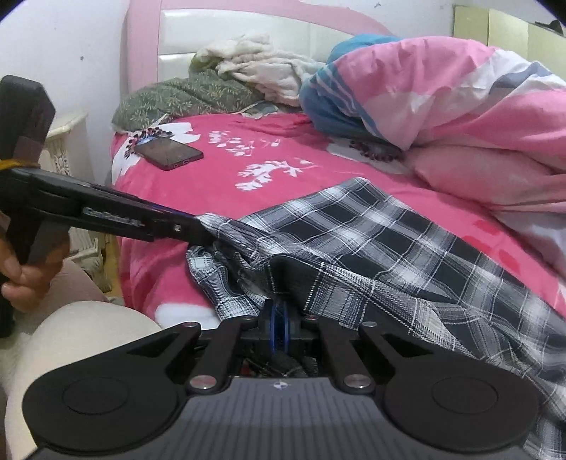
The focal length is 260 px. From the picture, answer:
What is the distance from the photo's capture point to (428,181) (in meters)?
0.407

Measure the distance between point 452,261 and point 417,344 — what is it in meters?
0.188

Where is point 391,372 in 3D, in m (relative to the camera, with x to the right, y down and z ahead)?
(0.029, 0.034, 0.060)

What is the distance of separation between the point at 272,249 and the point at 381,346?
101mm

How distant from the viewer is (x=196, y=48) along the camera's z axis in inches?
28.41

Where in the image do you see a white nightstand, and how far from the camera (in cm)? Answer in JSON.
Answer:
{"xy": [67, 142], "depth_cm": 47.2}

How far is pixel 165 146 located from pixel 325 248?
387mm

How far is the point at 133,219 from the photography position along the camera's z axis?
0.433 ft

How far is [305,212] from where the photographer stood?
26.2 centimetres

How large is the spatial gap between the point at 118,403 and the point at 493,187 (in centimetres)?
49.2

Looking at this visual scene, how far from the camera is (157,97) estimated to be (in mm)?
615

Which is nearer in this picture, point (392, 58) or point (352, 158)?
point (392, 58)

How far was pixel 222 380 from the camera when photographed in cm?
5.7

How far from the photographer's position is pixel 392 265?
8.18 inches

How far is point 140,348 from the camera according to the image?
0.225 feet

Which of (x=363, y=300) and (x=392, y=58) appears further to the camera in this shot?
(x=392, y=58)

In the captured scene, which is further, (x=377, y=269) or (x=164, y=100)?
(x=164, y=100)

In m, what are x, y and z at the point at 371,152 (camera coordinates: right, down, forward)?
(0.200, -0.204, 0.536)
